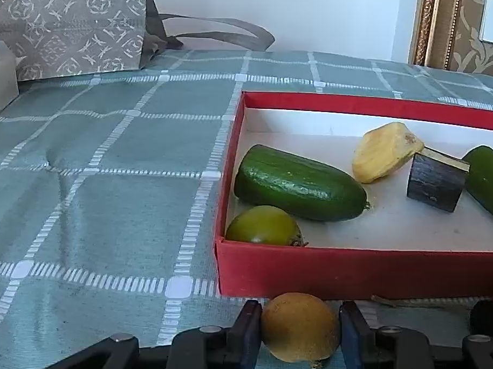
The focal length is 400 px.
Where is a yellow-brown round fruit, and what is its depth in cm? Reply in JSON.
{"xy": [300, 327], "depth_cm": 13.6}
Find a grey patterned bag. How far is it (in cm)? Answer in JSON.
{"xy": [62, 23], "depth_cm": 39.2}
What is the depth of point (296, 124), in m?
0.322
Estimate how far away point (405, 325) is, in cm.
17.5
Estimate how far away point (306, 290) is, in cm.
17.6
